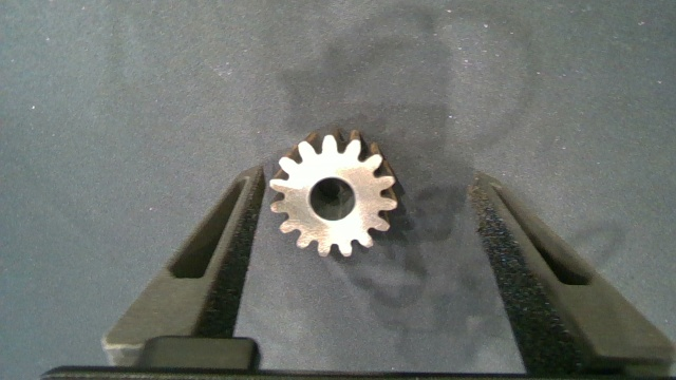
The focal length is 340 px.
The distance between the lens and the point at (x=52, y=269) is 16 cm.
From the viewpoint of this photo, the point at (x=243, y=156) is 14 cm away.
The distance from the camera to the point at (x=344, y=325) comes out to 16 cm.
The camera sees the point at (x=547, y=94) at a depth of 12 cm.
